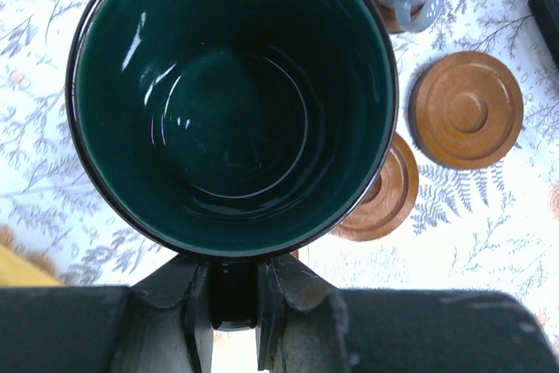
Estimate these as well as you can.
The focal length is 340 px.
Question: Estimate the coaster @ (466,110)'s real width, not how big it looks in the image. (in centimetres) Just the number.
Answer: 11.1

